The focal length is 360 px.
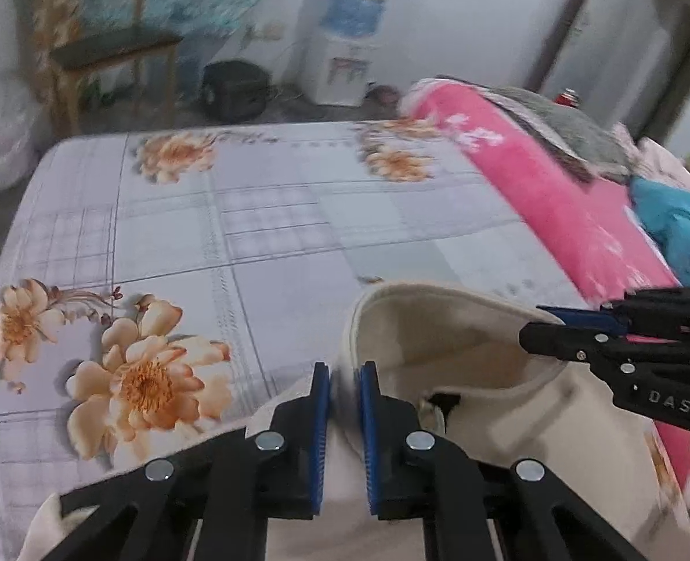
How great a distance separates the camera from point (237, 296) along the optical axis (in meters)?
0.26

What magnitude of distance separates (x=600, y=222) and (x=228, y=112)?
4.281ft

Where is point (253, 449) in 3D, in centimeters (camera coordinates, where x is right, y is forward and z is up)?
(-2.1, 7.2, -3.8)

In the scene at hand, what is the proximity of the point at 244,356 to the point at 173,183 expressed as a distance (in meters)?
0.21

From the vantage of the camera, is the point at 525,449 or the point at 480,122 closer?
the point at 525,449

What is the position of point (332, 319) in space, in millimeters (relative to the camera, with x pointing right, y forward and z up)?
(-9, 272, -30)

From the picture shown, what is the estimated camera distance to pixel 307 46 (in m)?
1.51

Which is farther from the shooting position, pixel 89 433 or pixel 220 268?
pixel 220 268

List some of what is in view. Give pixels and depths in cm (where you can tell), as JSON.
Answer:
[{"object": "floral bed sheet", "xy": [285, 219], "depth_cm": 33.1}, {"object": "dark box", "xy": [232, 91], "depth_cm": 118.5}, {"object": "wooden chair", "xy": [111, 50], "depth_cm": 72.1}, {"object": "water dispenser", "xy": [349, 33]}]

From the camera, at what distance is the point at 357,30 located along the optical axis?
4.455 feet

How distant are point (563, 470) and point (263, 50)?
1892 mm

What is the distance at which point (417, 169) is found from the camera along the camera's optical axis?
44.7 centimetres

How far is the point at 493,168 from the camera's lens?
0.51 metres

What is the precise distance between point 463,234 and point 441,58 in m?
1.87

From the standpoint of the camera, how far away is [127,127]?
3.806ft

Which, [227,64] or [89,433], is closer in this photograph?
[89,433]

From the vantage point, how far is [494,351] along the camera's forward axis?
0.593ft

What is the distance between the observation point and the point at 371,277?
31.0 centimetres
